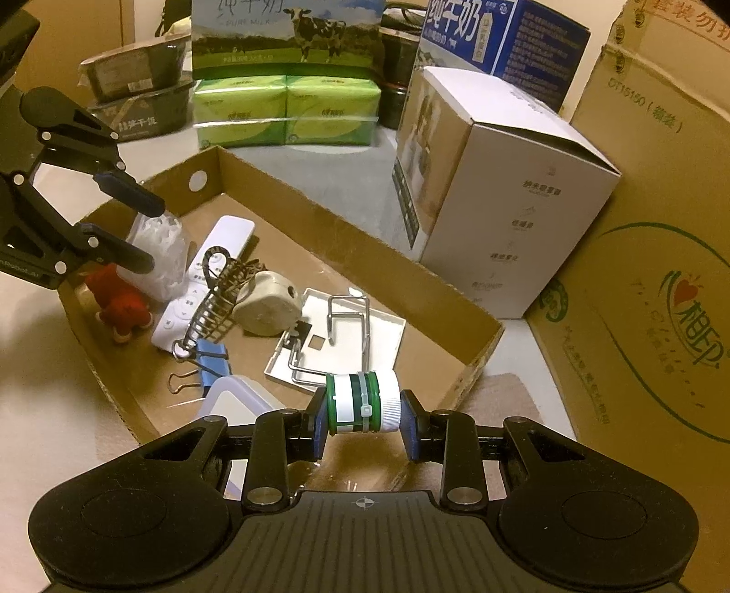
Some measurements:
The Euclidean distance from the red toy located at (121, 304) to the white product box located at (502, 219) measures 11 inches.
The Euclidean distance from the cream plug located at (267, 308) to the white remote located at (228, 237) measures 4 inches.
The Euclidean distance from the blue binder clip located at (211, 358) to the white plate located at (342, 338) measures 4 inches.
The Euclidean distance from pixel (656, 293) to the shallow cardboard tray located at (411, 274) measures 7 inches.
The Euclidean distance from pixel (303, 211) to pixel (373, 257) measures 3 inches.
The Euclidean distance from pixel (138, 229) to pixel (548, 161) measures 12 inches.
